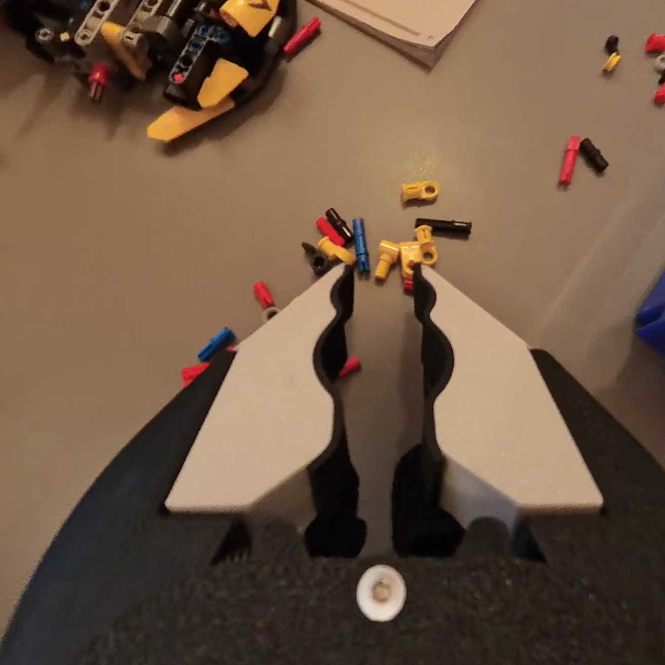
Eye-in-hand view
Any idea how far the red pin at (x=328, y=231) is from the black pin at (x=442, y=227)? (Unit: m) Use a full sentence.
The red pin at (x=328, y=231) and the black pin at (x=442, y=227) are 0.048 m apart.
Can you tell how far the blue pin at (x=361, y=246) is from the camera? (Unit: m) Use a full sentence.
Seen from the camera, the blue pin at (x=361, y=246) lies at a depth of 0.168 m.
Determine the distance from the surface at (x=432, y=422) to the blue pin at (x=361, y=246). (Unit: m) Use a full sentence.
From the surface at (x=432, y=422) to the blue pin at (x=361, y=246) it is 0.107 m.
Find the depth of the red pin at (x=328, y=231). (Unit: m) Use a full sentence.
Measured from the camera, the red pin at (x=328, y=231) is 0.172 m away.
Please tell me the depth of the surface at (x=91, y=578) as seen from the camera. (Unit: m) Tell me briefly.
The depth at the surface at (x=91, y=578) is 0.062 m.
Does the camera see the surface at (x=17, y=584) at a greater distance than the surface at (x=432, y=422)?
Yes
